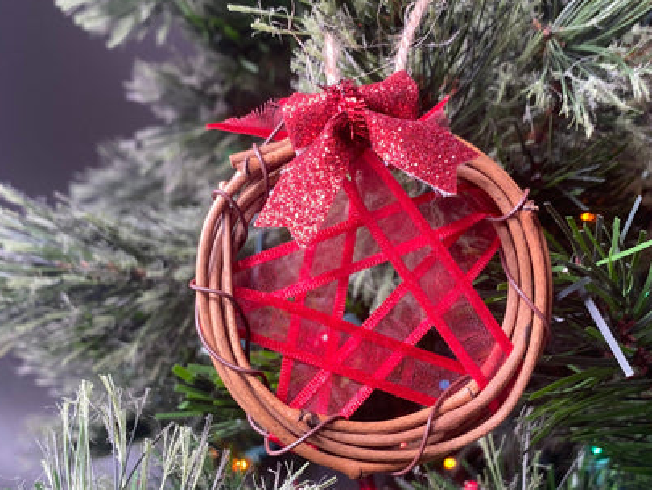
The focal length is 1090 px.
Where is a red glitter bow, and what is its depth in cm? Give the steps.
Location: (345, 139)
Endpoints: (213, 126), (445, 126)
Size in pixels = 445 - 213 = 232 px
Physical size ≈ 5.0 cm
Depth = focal length × physical size / size in pixels = 1090 × 5.0 / 232 = 23.5 cm
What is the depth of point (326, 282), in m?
0.254
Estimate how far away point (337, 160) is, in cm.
24.0
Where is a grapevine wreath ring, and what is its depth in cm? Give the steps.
Location: (350, 432)
Endpoints: (195, 307), (540, 352)
Size in pixels = √((540 - 195)² + (352 - 307)²) = 348 px
Physical size ≈ 7.7 cm
Depth = focal length × physical size / size in pixels = 1090 × 7.7 / 348 = 24.1 cm
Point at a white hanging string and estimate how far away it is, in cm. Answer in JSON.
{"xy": [419, 8], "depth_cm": 24.0}
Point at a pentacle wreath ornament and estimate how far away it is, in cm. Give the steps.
Location: (353, 242)
Endpoints: (321, 91), (420, 461)
Size in pixels = √((420 - 321)² + (461 - 91)²) = 383 px
Physical size ≈ 8.6 cm
Depth = focal length × physical size / size in pixels = 1090 × 8.6 / 383 = 24.5 cm
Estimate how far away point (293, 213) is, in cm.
23.6
